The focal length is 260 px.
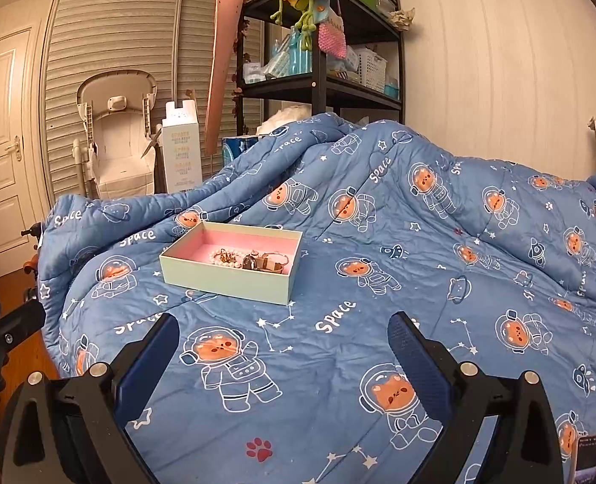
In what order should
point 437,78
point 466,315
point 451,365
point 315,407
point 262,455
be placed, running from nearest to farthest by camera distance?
1. point 451,365
2. point 262,455
3. point 315,407
4. point 466,315
5. point 437,78

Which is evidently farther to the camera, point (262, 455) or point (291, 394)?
point (291, 394)

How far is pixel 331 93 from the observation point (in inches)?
36.51

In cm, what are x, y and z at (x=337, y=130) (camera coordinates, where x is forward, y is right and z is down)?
(73.8, 12.3, -34.0)

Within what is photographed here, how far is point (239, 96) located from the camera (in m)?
1.045

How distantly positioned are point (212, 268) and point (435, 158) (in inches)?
21.64

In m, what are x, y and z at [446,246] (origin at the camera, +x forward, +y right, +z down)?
(0.494, 0.319, 0.011)

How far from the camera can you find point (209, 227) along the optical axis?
0.488m

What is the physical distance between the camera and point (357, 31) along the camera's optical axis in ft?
3.651

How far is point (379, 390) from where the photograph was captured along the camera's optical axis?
0.225 meters

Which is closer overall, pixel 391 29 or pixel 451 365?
pixel 451 365

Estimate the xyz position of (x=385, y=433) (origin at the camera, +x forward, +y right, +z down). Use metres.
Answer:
(0.177, 0.081, 0.170)

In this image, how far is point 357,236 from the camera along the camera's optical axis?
1.763 feet

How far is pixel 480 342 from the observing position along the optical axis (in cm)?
26.9

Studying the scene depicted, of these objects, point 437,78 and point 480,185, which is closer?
point 480,185

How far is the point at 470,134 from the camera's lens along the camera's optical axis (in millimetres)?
1084

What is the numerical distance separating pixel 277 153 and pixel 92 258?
0.464 metres

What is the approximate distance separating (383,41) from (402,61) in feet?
0.568

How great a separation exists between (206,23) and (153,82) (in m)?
0.663

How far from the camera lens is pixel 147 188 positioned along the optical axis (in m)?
1.209

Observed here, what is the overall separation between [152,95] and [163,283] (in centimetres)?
134.8

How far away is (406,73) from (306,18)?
896 millimetres

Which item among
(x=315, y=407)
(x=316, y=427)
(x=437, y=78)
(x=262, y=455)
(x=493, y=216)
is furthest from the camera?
(x=437, y=78)
